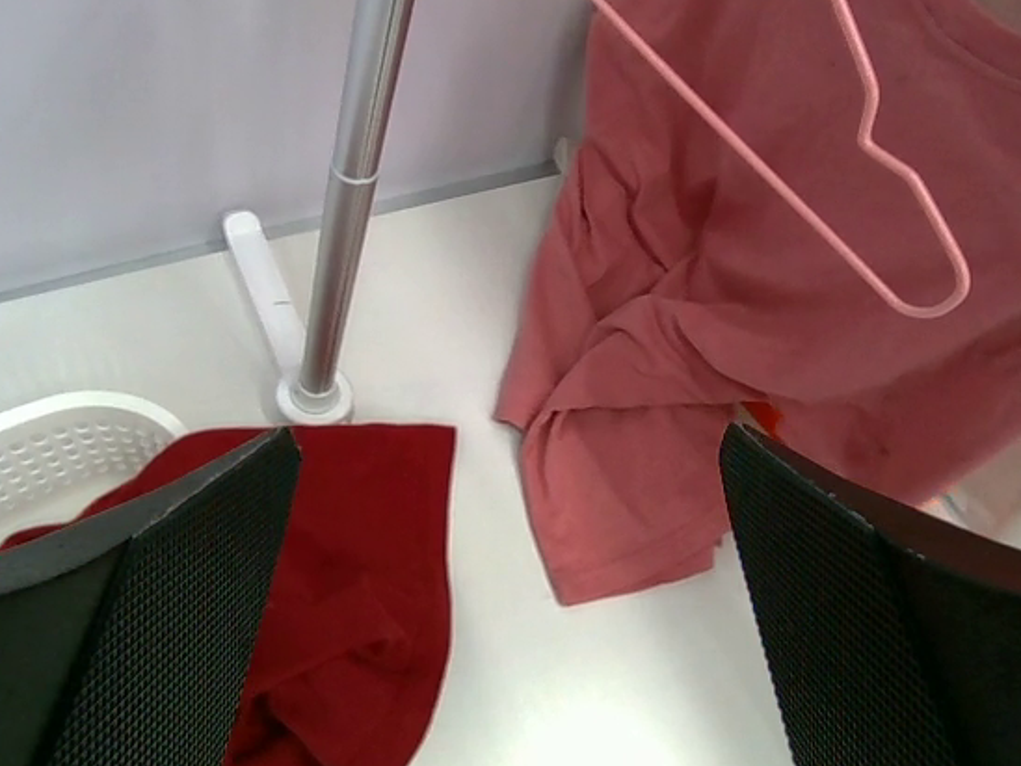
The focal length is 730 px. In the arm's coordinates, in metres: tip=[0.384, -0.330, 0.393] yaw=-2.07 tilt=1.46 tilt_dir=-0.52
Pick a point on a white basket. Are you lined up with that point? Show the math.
White basket: at (26, 467)
Where the gripper would land if lowered straight down: (401, 690)
Gap right in the image: about -0.240 m
Gap up in the image: about 0.123 m
Image right, in the arm's axes = (cos(yaw), sin(yaw)) = (cos(-2.07), sin(-2.07)) = (-0.479, -0.878)
Image up, in the arm's axes = (-sin(yaw), cos(yaw)) = (0.878, -0.479)
Move = gap right * image right + gap up * image up = -0.240 * (-0.479, -0.878) + 0.123 * (0.878, -0.479) = (0.223, 0.152) m
Target = tip + move = (0.384, -0.330) + (0.223, 0.152) = (0.607, -0.178) m
Length of the move = sqrt(0.223^2 + 0.152^2) = 0.270 m
Lined up (within 0.02 m)? 0.270 >= 0.02, so no
